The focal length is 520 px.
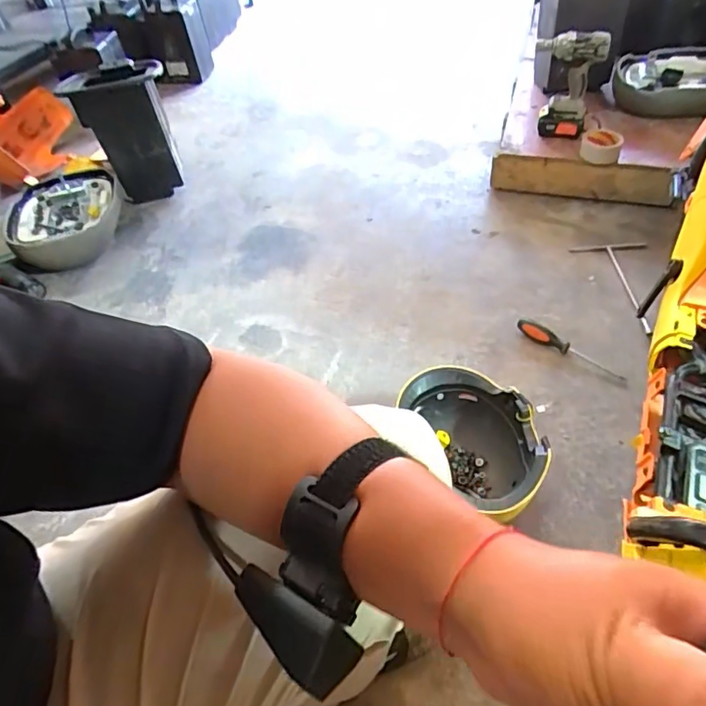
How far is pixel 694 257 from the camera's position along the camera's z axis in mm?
759

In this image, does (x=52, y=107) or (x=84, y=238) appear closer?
(x=84, y=238)

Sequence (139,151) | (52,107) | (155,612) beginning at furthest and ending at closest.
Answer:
(52,107) > (139,151) > (155,612)

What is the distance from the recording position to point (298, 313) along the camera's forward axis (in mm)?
1194

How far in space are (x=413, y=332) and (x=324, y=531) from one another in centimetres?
86.9

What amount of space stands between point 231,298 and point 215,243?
0.183 meters

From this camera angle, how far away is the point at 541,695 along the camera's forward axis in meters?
0.182

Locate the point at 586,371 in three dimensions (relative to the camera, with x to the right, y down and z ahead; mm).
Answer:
(460, 33, 1013)

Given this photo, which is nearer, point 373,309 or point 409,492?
point 409,492

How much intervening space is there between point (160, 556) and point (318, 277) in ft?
2.976

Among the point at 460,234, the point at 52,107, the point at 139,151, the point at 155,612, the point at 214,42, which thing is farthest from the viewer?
the point at 214,42

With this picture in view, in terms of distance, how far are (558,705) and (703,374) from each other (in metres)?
0.710

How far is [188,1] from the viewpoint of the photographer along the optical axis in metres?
1.765

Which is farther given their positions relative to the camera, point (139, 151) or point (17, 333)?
point (139, 151)

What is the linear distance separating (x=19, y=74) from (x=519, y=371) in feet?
6.722

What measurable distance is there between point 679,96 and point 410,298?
938mm

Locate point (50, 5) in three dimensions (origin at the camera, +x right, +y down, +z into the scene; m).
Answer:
(-1.156, -1.334, 1.976)

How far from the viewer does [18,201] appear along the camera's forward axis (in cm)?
138.5

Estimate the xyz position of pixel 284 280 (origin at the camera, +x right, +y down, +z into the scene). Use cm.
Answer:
(-15.9, -17.3, 122.6)

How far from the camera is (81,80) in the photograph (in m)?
1.343

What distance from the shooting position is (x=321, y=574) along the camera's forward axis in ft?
0.877

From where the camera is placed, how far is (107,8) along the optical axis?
5.983 feet

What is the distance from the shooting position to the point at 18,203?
1.374 meters
